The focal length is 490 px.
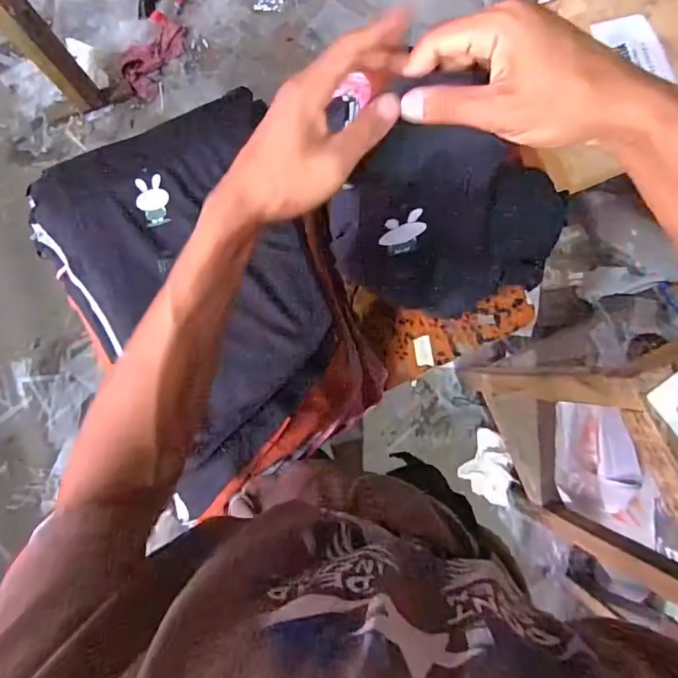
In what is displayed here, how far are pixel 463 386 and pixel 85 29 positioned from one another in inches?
67.76

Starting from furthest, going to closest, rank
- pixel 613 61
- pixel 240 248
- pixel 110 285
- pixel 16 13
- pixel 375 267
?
1. pixel 16 13
2. pixel 375 267
3. pixel 110 285
4. pixel 240 248
5. pixel 613 61

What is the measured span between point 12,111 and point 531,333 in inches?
70.81

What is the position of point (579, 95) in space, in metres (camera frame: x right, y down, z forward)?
(0.136, -0.141, 0.269)

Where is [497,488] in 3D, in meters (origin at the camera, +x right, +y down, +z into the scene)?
(0.440, 0.401, 1.511)

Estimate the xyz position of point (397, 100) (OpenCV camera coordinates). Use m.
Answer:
(0.040, -0.164, 0.312)

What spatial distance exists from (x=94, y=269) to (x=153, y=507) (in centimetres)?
41.3

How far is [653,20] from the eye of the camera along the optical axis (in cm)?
95.0

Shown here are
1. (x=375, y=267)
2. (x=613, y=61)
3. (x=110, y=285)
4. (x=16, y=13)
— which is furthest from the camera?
(x=16, y=13)

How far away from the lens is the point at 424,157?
679 mm

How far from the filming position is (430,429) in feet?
4.969

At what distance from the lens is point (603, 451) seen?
4.343 feet

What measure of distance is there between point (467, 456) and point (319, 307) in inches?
40.33

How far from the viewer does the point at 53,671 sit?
0.227 meters

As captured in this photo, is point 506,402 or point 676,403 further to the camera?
point 506,402

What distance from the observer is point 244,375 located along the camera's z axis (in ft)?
2.154

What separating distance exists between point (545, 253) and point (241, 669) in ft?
2.210

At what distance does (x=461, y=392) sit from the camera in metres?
1.530

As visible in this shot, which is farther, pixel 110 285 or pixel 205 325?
pixel 110 285

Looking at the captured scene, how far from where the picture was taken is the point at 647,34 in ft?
3.086

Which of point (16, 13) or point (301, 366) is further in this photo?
point (16, 13)

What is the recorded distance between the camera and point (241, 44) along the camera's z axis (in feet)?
4.884

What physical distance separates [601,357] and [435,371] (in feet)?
1.441
